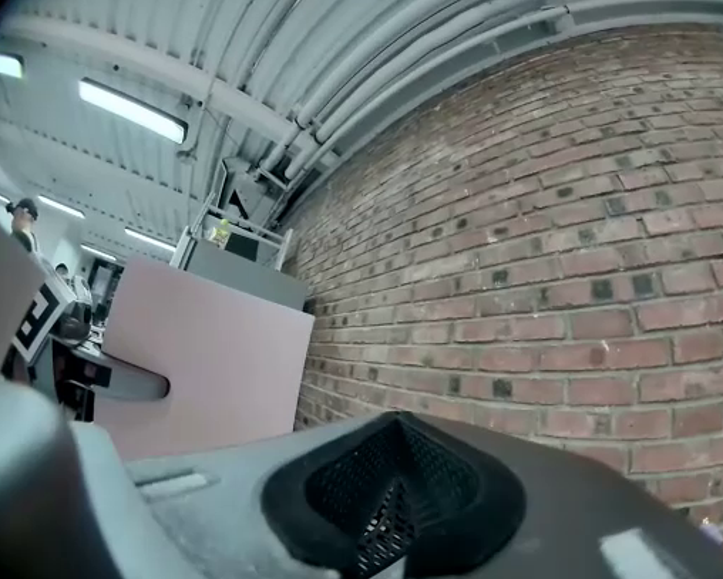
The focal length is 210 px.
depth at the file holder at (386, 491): 8.1 centimetres
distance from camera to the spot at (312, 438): 7.7 centimetres
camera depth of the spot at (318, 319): 96.0 centimetres
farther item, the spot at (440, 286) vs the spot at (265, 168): The spot at (265, 168)
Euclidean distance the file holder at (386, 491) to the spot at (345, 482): 3.7 centimetres
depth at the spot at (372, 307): 70.1 centimetres
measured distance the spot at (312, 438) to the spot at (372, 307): 62.7 centimetres
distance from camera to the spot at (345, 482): 6.4 centimetres
